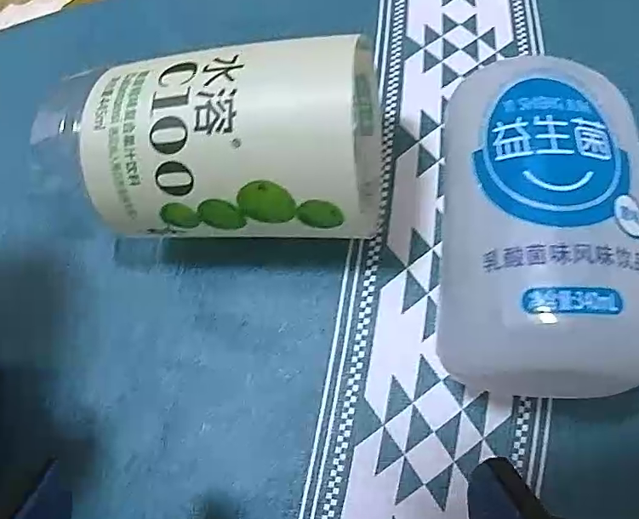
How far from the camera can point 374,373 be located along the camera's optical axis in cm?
15.7

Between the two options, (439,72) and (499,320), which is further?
(439,72)

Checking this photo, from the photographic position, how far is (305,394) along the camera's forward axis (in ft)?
0.521

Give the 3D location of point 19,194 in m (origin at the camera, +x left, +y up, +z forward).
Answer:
(0.145, 0.036, 0.225)

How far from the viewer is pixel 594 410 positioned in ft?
0.449

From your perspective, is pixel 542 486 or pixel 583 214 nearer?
pixel 583 214

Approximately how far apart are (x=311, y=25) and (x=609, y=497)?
0.219 metres

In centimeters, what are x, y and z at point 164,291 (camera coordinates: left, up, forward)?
(5.6, -1.1, 18.4)

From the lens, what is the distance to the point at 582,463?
13.2cm

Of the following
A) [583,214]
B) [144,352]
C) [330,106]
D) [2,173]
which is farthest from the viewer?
[2,173]

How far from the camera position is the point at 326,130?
0.128 metres

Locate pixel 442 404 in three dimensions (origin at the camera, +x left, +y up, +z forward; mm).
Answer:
(-37, -42, 149)

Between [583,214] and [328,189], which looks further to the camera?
[328,189]

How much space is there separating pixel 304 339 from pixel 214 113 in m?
0.076

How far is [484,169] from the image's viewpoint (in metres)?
0.116

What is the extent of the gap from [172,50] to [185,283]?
12.8cm

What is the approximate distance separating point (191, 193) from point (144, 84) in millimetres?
37

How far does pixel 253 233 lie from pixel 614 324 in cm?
10.3

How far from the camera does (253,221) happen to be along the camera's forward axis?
0.147 metres

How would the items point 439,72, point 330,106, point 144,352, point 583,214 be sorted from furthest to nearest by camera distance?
point 439,72
point 144,352
point 330,106
point 583,214

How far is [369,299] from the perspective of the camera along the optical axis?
0.546 ft

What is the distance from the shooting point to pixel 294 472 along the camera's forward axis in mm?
150

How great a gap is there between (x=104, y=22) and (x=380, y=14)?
0.162 metres
